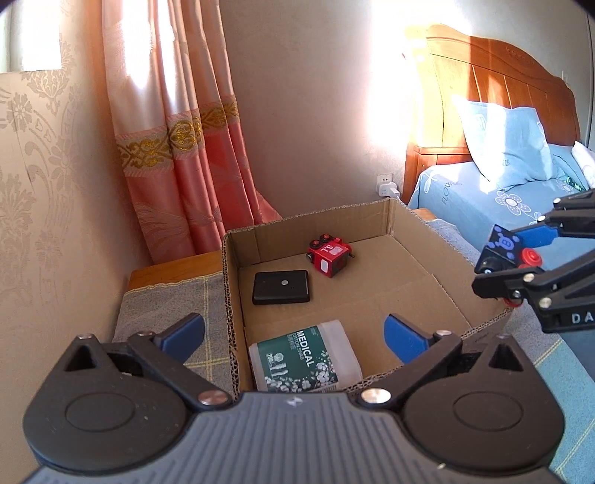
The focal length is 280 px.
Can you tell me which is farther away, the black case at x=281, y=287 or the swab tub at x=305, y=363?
Looks like the black case.
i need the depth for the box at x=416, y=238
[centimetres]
Roughly 35.3 centimetres.
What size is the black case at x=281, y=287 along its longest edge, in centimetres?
Probably 6.8 centimetres.
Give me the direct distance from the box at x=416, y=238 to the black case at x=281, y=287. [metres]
Around 0.194 metres.
